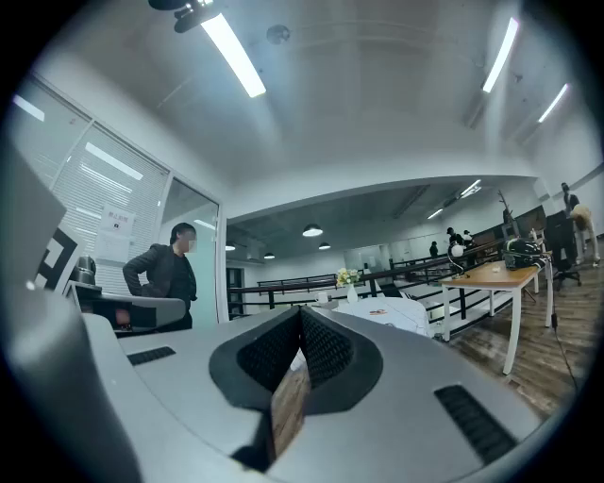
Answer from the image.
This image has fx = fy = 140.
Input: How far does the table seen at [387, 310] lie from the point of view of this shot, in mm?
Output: Close to 864 millimetres.
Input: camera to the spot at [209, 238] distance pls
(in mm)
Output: Looks like 1914 millimetres.
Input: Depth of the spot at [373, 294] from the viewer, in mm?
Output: That's 1551 millimetres.
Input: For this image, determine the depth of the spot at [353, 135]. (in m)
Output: Estimated at 2.050 metres.
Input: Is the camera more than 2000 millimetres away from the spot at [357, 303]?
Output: nope
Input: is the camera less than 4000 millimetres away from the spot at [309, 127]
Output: yep
